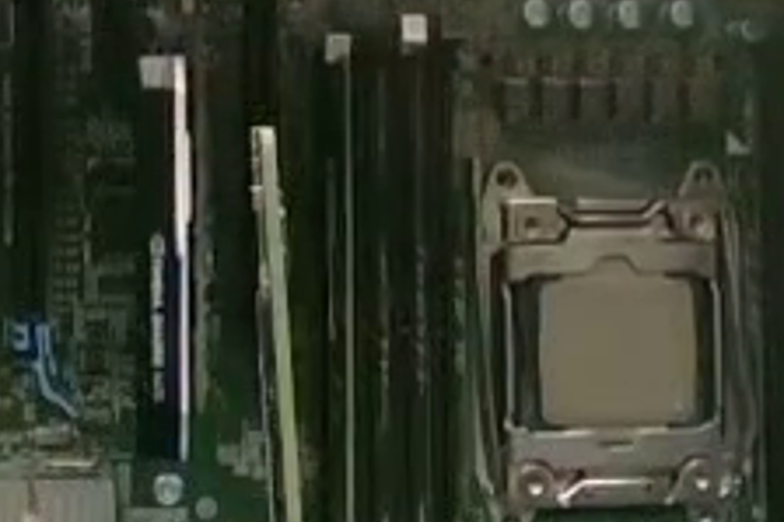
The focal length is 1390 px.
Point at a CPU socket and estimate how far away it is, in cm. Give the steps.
Position in the image: (614, 390)
Edges: (609, 187), (619, 506)
Size in pixels = √((619 - 609)² + (506 - 187)²) = 319 px
Physical size ≈ 8.6 cm
Distance = focal length · physical size / size in pixels = 1390 · 8.6 / 319 = 37.5 cm
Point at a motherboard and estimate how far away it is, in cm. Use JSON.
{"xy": [575, 68], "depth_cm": 38.4}
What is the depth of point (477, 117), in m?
0.383
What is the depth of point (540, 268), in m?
0.375
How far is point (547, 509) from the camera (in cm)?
37.9
